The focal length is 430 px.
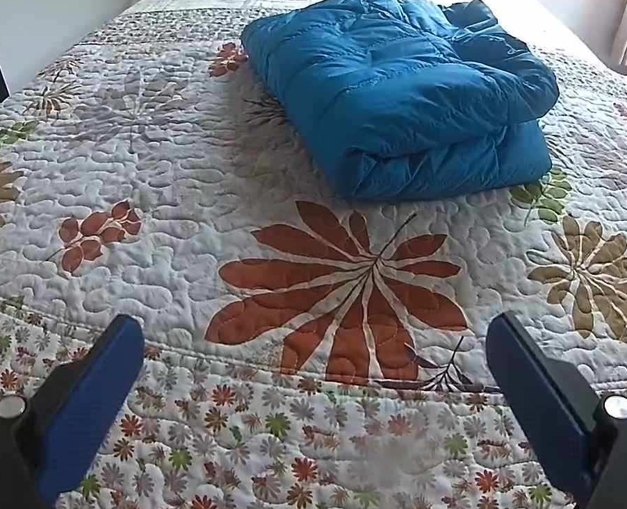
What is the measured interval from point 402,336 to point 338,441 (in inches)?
3.15

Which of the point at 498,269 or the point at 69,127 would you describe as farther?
the point at 69,127

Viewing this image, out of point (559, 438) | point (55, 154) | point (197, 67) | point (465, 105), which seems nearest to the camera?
point (559, 438)

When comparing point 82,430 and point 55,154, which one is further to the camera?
point 55,154

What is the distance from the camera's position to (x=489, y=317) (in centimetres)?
27.4

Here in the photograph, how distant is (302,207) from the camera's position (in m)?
0.340

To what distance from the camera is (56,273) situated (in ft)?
0.941

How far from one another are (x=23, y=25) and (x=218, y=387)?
1340mm

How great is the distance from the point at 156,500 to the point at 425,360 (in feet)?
0.583

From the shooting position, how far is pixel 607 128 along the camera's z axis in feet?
1.518

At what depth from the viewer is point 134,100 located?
1.483 ft

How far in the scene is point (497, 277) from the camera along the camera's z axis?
0.972ft

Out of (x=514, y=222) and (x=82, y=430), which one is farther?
(x=514, y=222)

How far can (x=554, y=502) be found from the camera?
186mm

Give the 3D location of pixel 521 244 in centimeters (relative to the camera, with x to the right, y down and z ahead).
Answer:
(16.8, -0.4, 31.8)

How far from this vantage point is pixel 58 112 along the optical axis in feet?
1.445

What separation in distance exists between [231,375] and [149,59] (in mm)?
477

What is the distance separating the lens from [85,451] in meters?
0.078

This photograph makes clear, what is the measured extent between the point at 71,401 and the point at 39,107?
0.528 meters

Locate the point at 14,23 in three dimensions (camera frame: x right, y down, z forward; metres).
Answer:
(-0.907, -0.660, 0.909)

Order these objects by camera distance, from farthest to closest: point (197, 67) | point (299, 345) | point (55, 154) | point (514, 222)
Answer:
point (197, 67), point (55, 154), point (514, 222), point (299, 345)

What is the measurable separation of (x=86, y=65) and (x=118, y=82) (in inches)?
3.97

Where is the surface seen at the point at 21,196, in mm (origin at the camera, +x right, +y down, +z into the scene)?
(-284, -48, 342)
